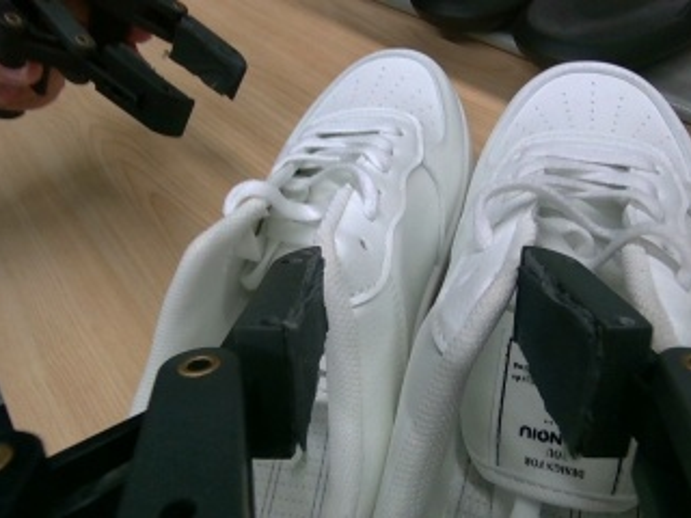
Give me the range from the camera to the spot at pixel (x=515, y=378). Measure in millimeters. About 138 mm.
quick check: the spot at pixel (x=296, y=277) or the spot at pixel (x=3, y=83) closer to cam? The spot at pixel (x=296, y=277).
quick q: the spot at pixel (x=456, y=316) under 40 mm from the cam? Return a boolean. False
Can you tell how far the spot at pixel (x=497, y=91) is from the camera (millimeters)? About 293 mm.
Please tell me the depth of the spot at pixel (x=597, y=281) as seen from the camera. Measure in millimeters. About 81 mm.
